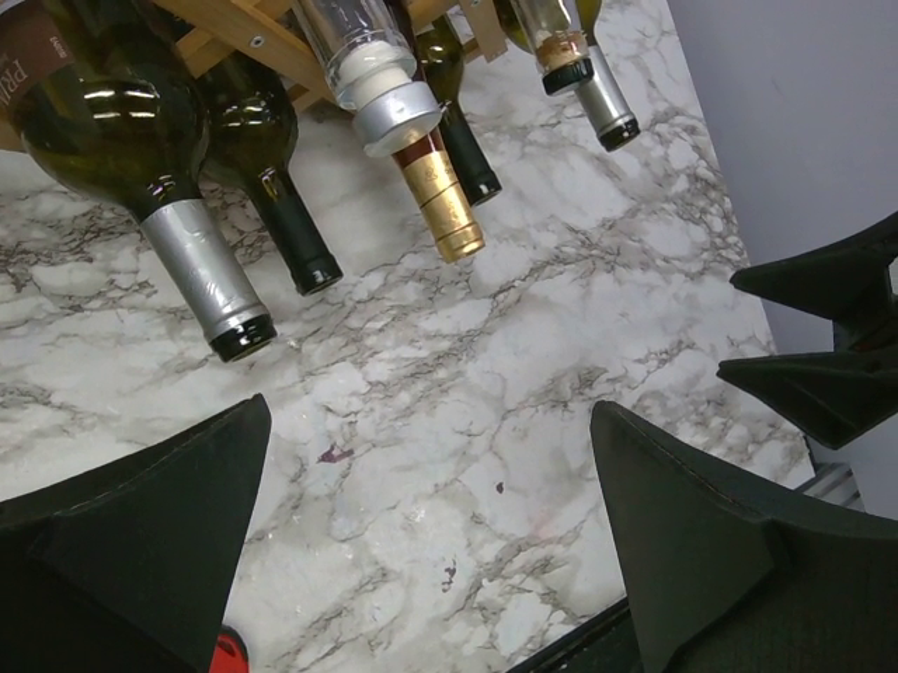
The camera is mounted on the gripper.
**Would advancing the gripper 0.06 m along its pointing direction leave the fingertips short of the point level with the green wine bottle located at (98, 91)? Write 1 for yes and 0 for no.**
1

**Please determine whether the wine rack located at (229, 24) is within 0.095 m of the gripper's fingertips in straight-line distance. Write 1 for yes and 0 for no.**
0

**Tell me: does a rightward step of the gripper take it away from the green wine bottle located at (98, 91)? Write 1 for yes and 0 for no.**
1

